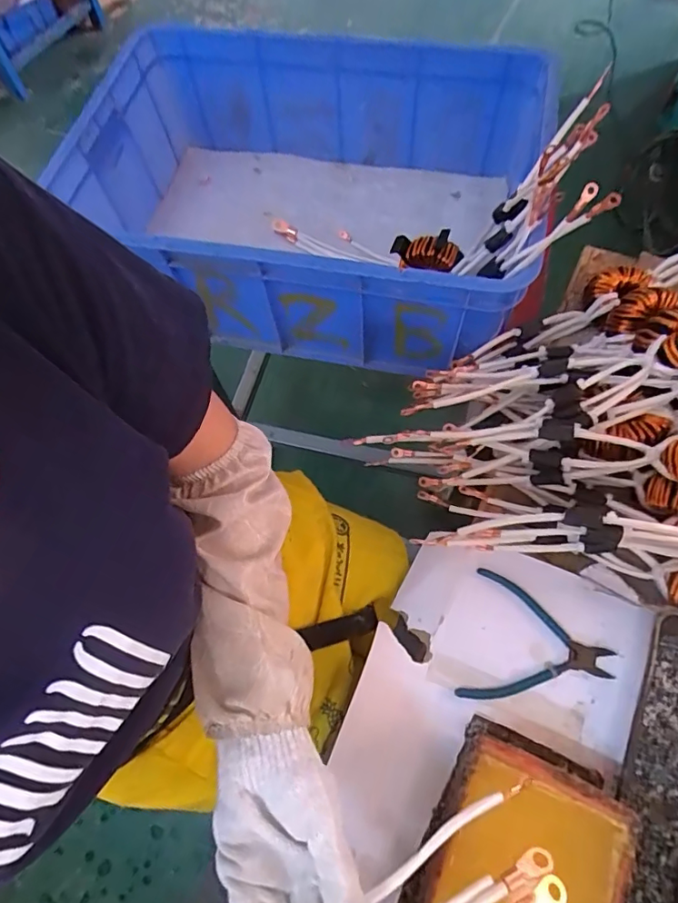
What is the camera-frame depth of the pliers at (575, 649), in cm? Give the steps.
Edge pixels: (476, 570), (613, 679)
True size across the view ~ 17.1 cm
Size in the image = sqrt((613 - 476)**2 + (679 - 570)**2) = 175 px
Focal length ~ 510 px
Depth = focal length * true size / size in the image = 510 * 17.1 / 175 = 49.8 cm
